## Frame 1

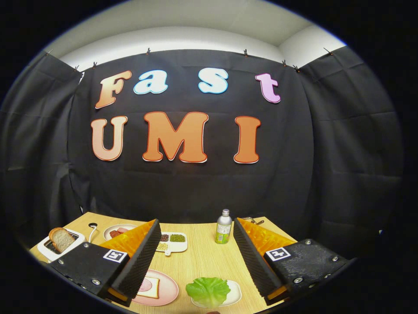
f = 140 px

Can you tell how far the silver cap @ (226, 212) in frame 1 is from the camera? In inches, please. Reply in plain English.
19.9in from the camera.
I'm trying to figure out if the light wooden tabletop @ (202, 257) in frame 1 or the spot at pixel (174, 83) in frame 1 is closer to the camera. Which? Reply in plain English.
The light wooden tabletop @ (202, 257) in frame 1.
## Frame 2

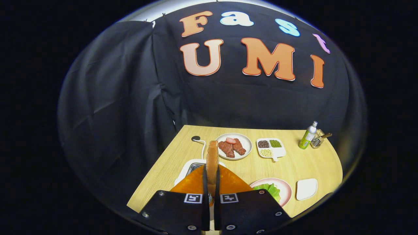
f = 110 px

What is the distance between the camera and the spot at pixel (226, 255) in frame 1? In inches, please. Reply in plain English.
16.6in or so.
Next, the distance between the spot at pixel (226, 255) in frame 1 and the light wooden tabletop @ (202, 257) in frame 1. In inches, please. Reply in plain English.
It's about 3.6in.
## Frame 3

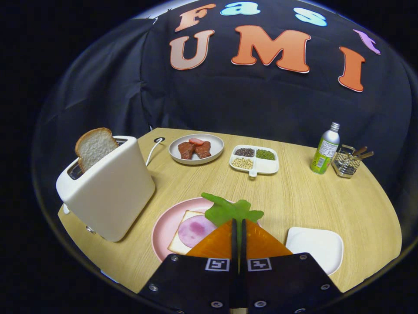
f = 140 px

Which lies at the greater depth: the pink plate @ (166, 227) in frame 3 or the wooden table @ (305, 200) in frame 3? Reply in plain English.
My answer is the wooden table.
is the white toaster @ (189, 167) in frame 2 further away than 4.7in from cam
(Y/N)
Y.
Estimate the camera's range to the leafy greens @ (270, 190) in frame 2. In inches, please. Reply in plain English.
10.5in from the camera.
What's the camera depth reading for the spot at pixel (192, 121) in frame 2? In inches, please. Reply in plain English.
That's 38.5in.
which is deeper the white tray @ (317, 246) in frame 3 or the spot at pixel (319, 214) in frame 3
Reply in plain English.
I'd go with the spot at pixel (319, 214) in frame 3.
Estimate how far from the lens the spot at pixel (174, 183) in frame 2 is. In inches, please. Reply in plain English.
Somewhere near 13.5in.
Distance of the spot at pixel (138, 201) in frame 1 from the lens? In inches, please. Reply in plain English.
Approximately 29.7in.
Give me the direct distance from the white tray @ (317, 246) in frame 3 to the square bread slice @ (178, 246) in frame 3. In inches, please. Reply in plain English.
Approximately 10.2in.
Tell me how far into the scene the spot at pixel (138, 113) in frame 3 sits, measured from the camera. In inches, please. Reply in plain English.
The camera is 33.6in from the spot at pixel (138, 113) in frame 3.
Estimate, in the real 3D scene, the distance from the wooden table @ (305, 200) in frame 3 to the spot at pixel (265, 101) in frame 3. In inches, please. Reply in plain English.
It's about 21.0in.
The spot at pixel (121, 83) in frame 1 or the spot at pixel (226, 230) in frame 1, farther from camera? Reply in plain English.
The spot at pixel (121, 83) in frame 1 is the more distant one.
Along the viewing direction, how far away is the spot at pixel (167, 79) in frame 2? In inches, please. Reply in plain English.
29.2in.
